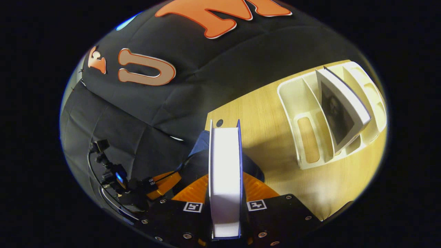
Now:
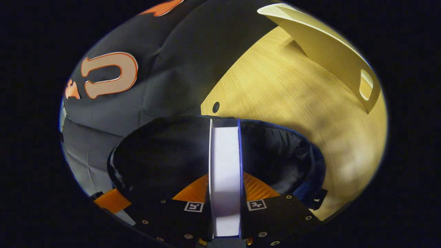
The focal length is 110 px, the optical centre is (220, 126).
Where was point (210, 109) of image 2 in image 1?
[215, 123]
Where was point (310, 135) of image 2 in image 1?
[264, 163]
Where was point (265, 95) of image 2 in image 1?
[252, 131]
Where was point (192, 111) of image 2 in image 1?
[199, 115]
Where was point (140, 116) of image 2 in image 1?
[158, 108]
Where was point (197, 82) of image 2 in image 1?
[213, 98]
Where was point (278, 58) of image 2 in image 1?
[274, 109]
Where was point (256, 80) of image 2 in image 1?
[253, 118]
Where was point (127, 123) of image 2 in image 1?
[144, 109]
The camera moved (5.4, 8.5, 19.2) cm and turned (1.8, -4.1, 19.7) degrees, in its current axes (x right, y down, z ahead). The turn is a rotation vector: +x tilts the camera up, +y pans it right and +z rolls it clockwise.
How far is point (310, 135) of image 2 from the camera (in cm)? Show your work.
In image 1: (264, 163)
Lens distortion: too large to triangulate
Estimated depth ≈ 17.8 cm
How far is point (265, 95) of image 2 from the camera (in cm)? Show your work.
In image 1: (252, 131)
Lens distortion: too large to triangulate
Estimated depth ≈ 29.0 cm
